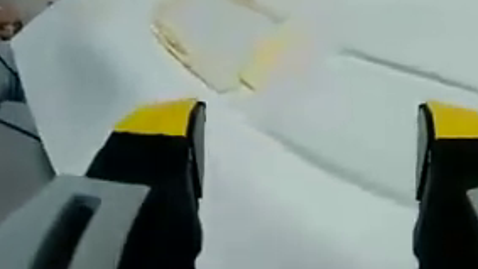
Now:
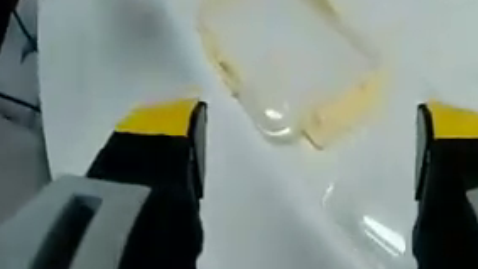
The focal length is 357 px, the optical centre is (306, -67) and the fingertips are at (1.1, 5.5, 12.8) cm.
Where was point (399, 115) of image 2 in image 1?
[322, 71]
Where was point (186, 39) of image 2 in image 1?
[145, 42]
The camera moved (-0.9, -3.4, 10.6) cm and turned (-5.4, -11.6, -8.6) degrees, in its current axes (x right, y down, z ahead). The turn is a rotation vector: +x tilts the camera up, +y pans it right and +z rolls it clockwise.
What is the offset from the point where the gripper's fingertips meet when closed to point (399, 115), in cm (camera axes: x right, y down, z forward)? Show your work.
Same point in image 1: (322, 71)
Lens distortion: too large to triangulate
Depth ~ 22.0 cm
Right of the camera ~ 6.5 cm
Down from the camera ~ 12.7 cm
From the fingertips = (right, down, depth) - fingertips = (6.5, 12.7, 22.0) - (1.1, 5.5, 12.8) = (5.4, 7.2, 9.2) cm
Is that point where the fingertips would close? no
